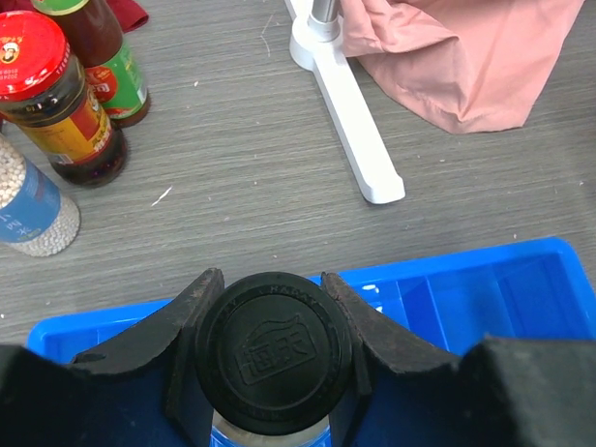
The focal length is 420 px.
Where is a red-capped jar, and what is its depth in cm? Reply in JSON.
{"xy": [18, 66], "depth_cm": 25.1}
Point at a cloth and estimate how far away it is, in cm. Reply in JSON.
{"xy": [457, 56], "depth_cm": 34.5}
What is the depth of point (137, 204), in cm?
36.7
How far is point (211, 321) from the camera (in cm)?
8.4
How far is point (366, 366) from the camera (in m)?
0.07
